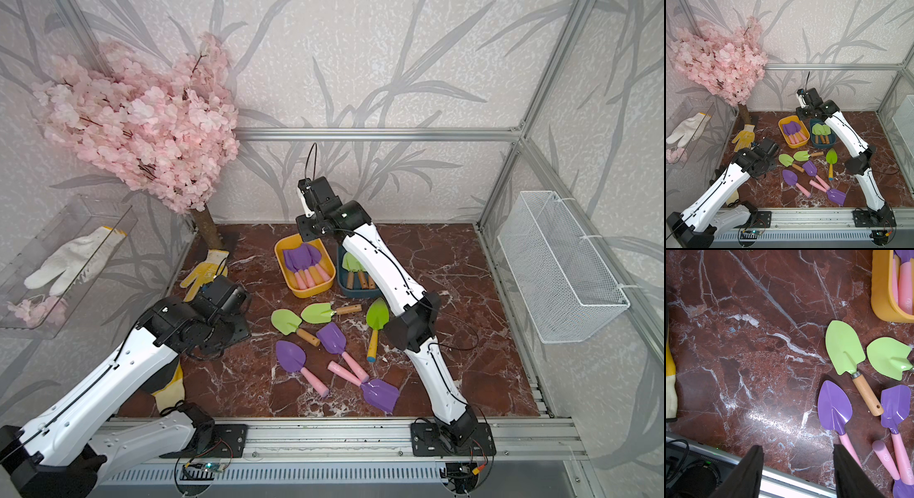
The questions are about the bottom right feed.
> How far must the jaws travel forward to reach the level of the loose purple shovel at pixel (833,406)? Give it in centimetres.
Still 16.0 centimeters.
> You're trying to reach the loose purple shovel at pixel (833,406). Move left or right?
Right, that's it.
